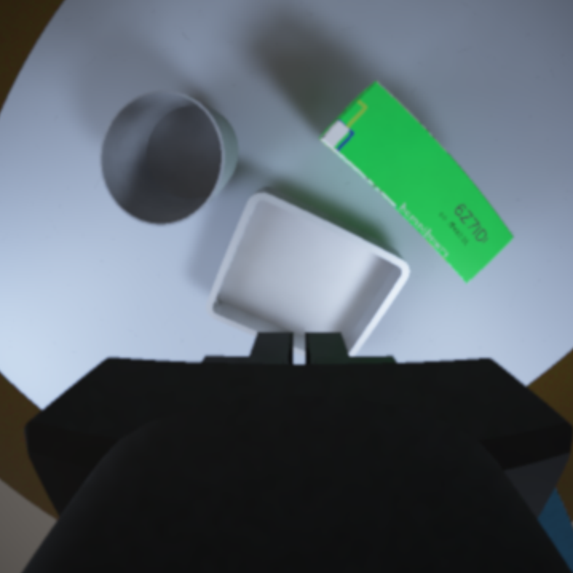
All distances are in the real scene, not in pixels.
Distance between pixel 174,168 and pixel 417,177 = 17.2 cm
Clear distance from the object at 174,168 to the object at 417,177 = 5.3 cm
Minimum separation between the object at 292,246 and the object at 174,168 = 1.9 cm
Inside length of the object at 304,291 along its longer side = 11.8 cm
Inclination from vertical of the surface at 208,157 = 90 degrees
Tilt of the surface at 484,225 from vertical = 90 degrees
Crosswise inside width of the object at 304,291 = 9.9 cm
